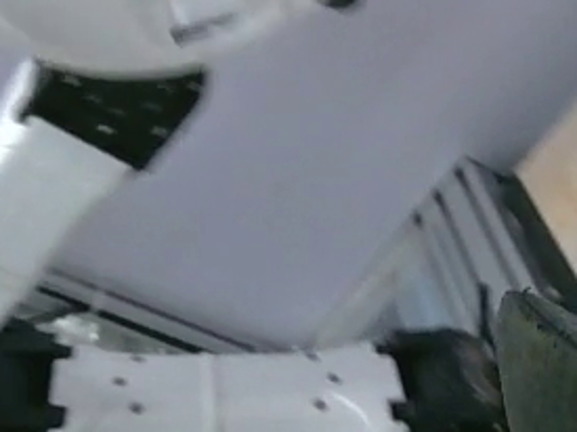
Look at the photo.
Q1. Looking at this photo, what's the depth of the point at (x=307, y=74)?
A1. Roughly 748 mm.

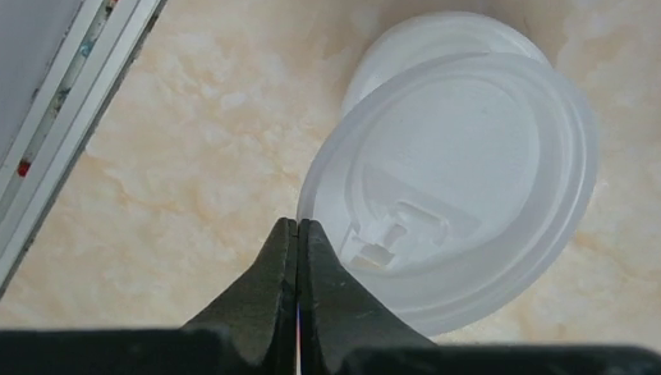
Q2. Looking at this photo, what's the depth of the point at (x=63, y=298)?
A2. Roughly 349 mm.

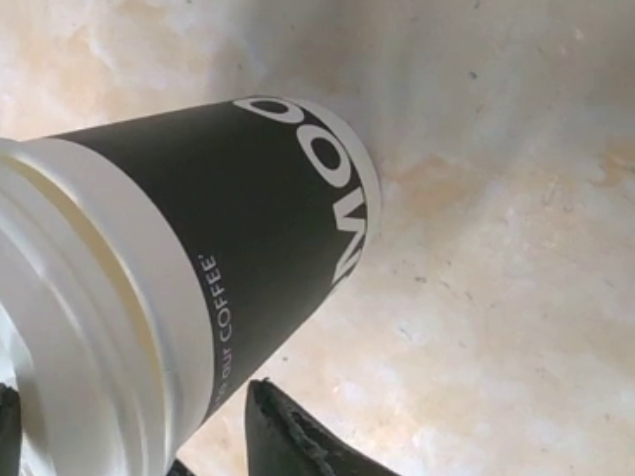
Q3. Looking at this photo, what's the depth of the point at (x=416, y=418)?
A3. Roughly 251 mm.

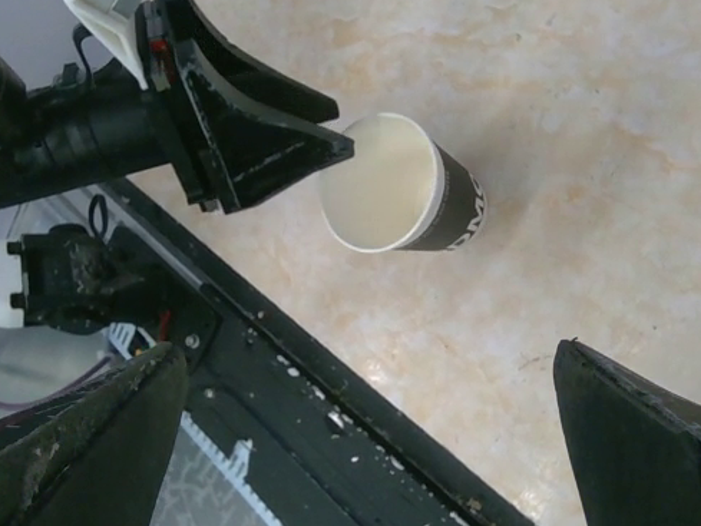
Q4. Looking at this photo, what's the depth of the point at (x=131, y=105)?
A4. Roughly 309 mm.

